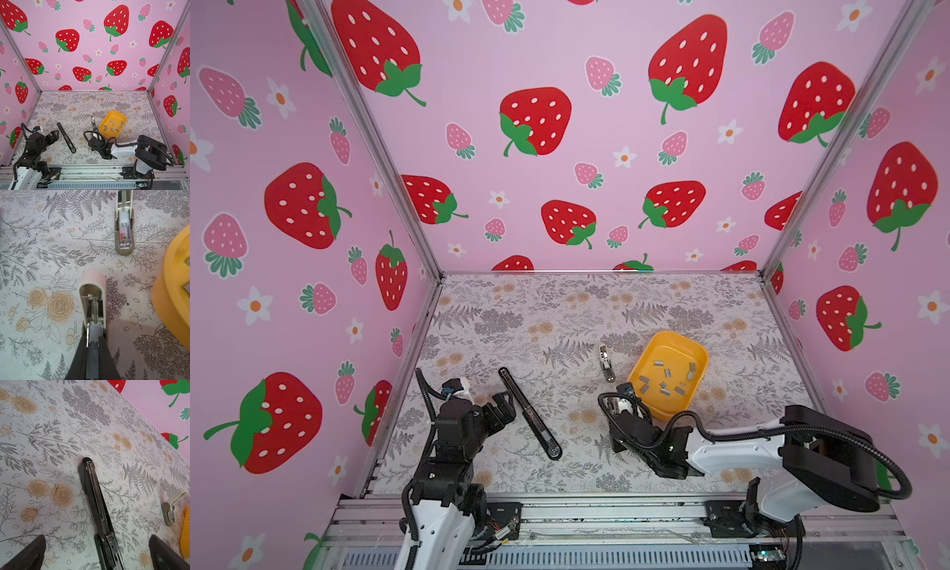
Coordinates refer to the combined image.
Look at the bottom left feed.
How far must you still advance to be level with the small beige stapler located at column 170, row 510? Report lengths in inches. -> The gripper's remaining advance to be level with the small beige stapler located at column 170, row 510 is 7.3 inches.
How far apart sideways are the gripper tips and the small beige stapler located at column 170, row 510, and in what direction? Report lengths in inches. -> Taken left-right from the claw, the small beige stapler located at column 170, row 510 is located 8.7 inches right.
